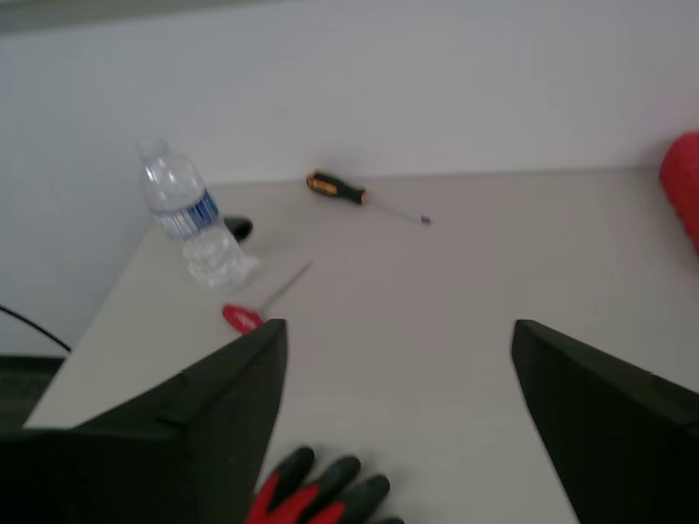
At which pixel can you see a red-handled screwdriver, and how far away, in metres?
(243,318), 0.488 metres

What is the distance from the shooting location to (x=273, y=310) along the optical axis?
1.705ft

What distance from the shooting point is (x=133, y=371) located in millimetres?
495

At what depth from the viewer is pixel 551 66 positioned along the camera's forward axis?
1.648 ft

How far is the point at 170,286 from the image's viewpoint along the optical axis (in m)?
0.57

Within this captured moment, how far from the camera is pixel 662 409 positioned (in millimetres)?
61

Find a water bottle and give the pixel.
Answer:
(195,223)

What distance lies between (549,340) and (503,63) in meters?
0.51

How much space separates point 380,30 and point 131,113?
14.83 inches

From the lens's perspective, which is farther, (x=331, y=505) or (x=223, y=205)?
(x=223, y=205)

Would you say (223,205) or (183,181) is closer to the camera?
(183,181)

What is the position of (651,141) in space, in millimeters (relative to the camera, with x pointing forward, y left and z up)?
(551, -394, 157)

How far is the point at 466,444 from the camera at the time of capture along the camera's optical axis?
38.2 centimetres

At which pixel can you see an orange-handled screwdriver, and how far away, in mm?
(343, 192), 614 mm

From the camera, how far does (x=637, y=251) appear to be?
1.608 ft

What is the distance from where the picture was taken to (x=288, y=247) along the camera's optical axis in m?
0.59

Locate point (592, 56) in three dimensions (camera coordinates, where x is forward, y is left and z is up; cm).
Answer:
(48.8, -28.0, 23.7)

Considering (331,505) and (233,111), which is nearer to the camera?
(331,505)

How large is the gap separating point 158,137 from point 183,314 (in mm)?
290

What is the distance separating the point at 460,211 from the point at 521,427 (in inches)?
11.63
